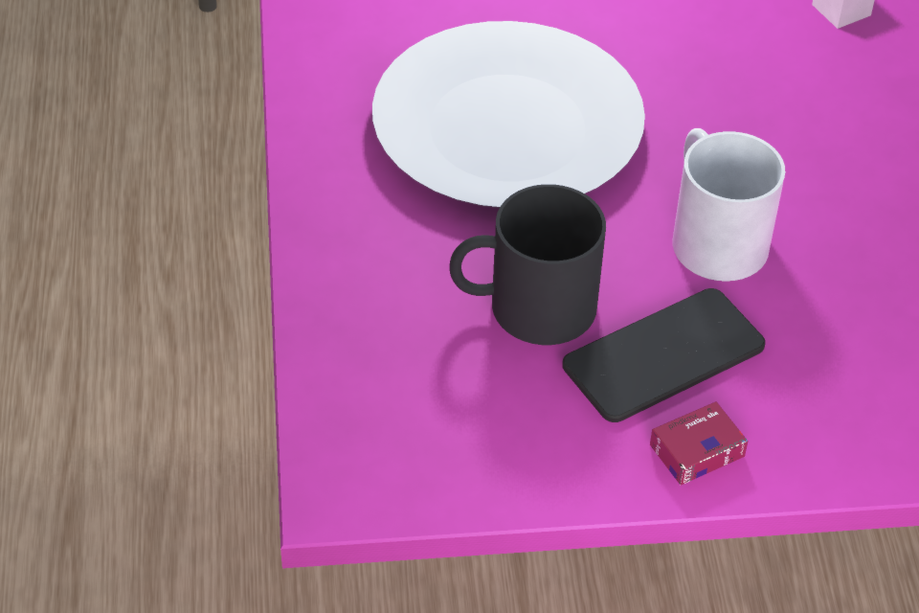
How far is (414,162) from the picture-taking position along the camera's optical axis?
5.558 feet

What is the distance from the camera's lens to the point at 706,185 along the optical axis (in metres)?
1.654

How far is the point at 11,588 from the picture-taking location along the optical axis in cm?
229.1

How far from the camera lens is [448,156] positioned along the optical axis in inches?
67.64

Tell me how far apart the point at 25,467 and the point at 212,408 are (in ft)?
0.807

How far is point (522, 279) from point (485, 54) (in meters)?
0.346

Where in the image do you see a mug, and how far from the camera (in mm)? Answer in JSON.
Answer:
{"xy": [535, 284], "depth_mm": 1526}

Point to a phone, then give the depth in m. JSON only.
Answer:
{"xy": [662, 354], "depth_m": 1.564}

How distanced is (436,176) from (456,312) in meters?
0.146

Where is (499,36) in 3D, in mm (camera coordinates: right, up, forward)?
(37, 253, 1805)

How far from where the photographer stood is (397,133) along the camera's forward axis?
1.718 metres

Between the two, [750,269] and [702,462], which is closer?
[702,462]

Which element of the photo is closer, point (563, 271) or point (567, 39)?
point (563, 271)

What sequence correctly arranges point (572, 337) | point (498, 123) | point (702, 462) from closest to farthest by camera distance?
point (702, 462)
point (572, 337)
point (498, 123)

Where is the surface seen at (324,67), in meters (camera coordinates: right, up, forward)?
(-0.127, 0.224, 1.799)

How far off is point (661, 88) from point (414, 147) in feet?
0.812

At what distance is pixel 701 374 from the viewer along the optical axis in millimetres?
1552

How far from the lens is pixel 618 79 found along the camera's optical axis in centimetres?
176.5

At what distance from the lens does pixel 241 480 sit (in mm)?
2403
